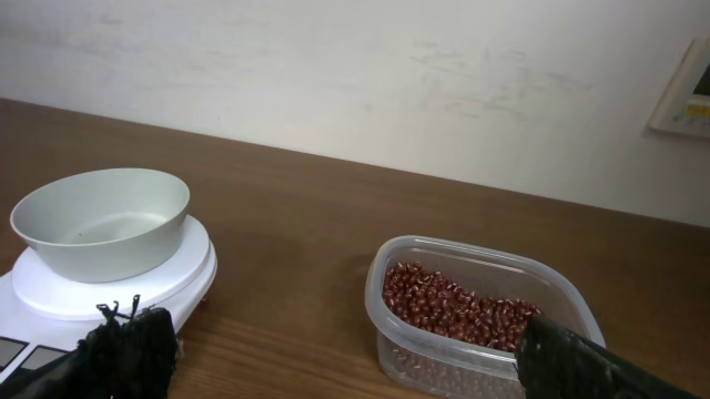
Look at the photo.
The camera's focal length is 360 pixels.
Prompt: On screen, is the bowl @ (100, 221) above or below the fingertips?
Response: In the picture, the bowl @ (100, 221) is above the fingertips.

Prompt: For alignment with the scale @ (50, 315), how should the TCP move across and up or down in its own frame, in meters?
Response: You'd move 0.213 m to the left and 0.108 m down.

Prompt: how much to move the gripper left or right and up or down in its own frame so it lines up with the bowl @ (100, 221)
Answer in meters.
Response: The sideways and vertical offset from the gripper's axis to the bowl @ (100, 221) is 0.234 m to the left and 0.085 m down.

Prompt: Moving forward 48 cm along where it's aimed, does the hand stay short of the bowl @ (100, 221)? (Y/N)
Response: N

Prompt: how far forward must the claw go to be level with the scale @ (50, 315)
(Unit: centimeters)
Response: Roughly 12.1 cm.

